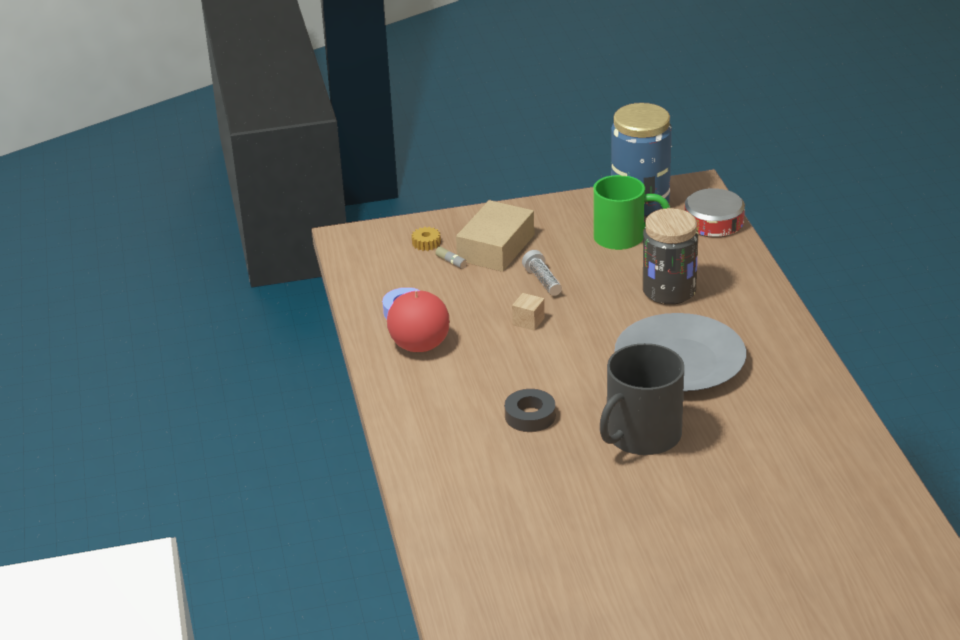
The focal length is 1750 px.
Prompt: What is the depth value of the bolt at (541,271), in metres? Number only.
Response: 2.39

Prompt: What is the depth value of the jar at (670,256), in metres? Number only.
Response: 2.30

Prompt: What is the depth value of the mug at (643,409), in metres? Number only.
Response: 2.06

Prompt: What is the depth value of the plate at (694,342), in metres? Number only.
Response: 2.28

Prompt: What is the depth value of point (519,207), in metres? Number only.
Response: 2.49

